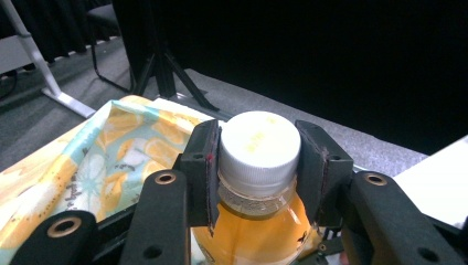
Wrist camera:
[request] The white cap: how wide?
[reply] 1.1 in
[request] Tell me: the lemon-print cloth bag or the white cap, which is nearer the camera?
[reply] the white cap
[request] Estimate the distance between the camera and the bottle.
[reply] 3.8 in
